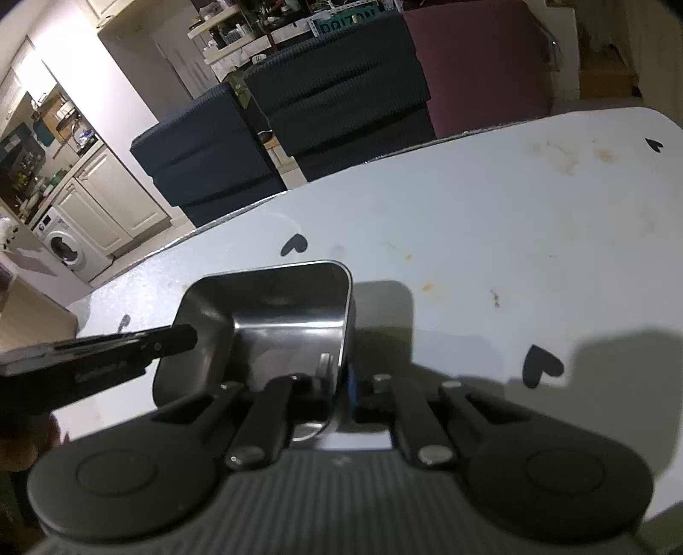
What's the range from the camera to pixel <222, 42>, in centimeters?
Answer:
approximately 117 cm
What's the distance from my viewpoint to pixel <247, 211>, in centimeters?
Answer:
approximately 33 cm
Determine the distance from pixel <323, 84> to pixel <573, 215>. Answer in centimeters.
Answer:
approximately 55 cm
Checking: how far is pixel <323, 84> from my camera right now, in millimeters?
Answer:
approximately 545 mm
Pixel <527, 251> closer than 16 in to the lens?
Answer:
yes
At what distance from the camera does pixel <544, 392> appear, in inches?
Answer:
approximately 6 in
